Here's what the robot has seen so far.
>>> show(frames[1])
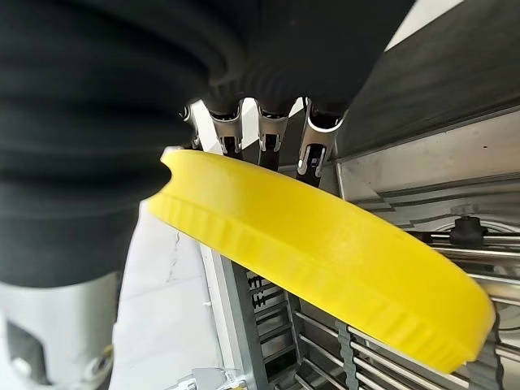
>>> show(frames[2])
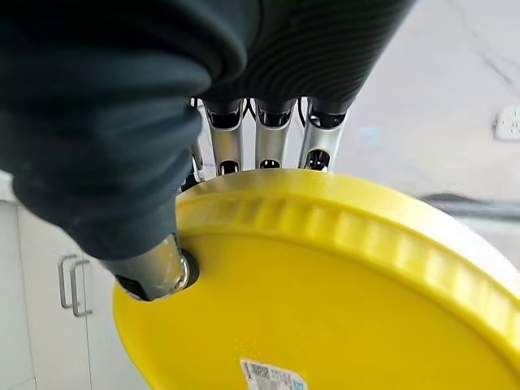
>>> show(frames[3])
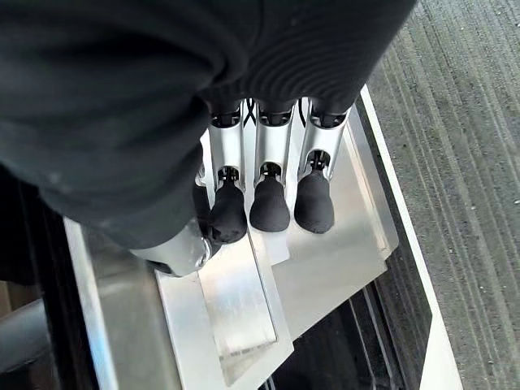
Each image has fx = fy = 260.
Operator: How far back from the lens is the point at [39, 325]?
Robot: Approximately 8.3 cm
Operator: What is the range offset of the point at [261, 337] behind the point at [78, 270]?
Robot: Approximately 6.0 cm
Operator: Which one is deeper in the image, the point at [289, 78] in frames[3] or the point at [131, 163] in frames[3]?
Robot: The point at [289, 78] in frames[3]
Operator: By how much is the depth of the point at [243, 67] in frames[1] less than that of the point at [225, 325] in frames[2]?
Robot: 7.8 cm
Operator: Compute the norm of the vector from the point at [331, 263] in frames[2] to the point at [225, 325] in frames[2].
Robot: Approximately 8.6 cm
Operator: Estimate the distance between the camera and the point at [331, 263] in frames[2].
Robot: Approximately 9.3 cm
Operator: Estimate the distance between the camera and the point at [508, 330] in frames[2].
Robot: Approximately 8.2 cm
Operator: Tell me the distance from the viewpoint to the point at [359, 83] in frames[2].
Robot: Approximately 8.6 cm
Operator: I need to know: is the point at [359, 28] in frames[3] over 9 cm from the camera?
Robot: No
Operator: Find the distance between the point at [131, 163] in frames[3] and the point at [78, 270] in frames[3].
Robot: Approximately 3.8 cm
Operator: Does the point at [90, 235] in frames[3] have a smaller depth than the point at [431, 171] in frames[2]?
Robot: Yes
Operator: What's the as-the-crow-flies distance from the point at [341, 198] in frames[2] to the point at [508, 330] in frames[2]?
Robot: Approximately 6.8 cm
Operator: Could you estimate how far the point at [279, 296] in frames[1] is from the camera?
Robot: Approximately 32.2 cm
